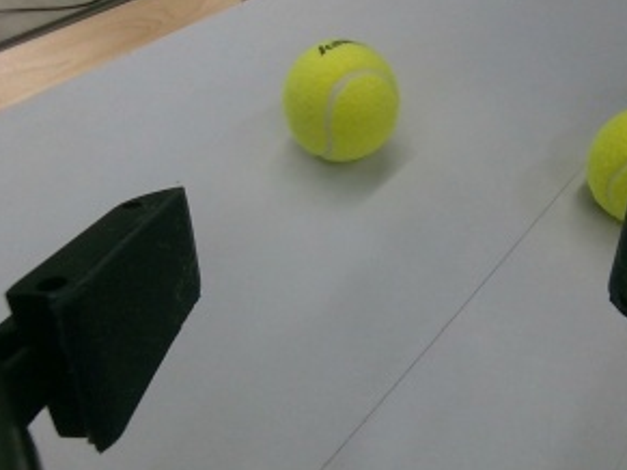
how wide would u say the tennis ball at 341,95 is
approximately 6.2 cm
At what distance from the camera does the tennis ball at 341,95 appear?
approximately 23.9 cm
